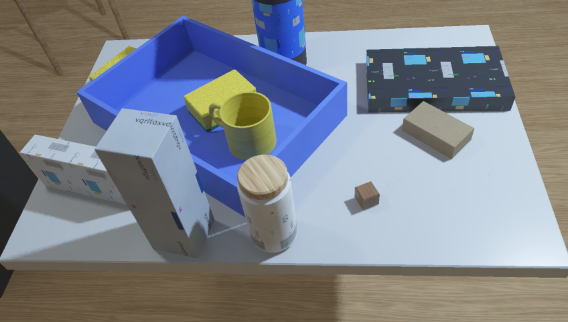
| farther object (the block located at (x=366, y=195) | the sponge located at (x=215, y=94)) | sponge |
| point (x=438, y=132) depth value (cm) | 76 |
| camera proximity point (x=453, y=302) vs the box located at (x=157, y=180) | box located at (x=157, y=180) |
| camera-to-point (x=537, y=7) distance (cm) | 248 |
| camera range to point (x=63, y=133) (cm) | 88 |
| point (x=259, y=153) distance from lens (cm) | 78 |
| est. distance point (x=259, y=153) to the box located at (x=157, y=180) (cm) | 25 |
